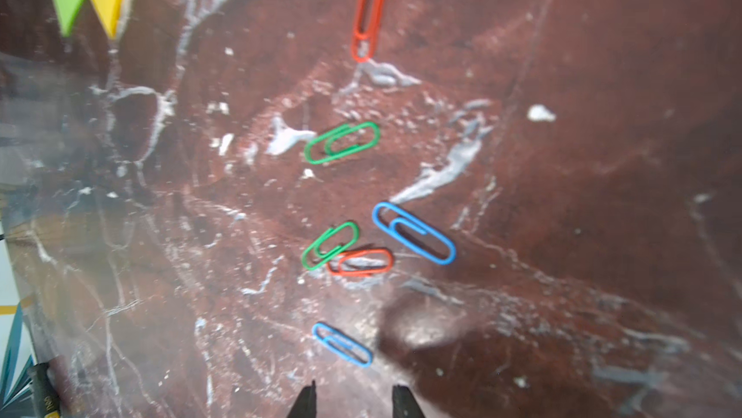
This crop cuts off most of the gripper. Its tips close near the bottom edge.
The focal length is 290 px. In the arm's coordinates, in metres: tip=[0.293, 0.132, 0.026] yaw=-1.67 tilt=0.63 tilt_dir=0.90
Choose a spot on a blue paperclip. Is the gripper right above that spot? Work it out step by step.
Blue paperclip: pixel (342, 344)
Where the gripper would land: (377, 374)
Error right in the picture: about -0.016 m
Error up in the picture: about 0.007 m
Picture right, in the arm's axes = (cos(yaw), sin(yaw)) = (cos(-1.67), sin(-1.67)) = (-0.099, -0.995)
Picture up, in the arm's axes = (-sin(yaw), cos(yaw)) = (0.995, -0.099)
Move = error right * picture right + error up * picture up = -0.016 * (-0.099, -0.995) + 0.007 * (0.995, -0.099) = (0.009, 0.015) m
New position = tip + move = (0.293, 0.132) + (0.009, 0.015) = (0.302, 0.147) m
Length of the move = sqrt(0.009^2 + 0.015^2) = 0.017 m
Lined up (within 0.02 m)? 0.017 < 0.02, so yes
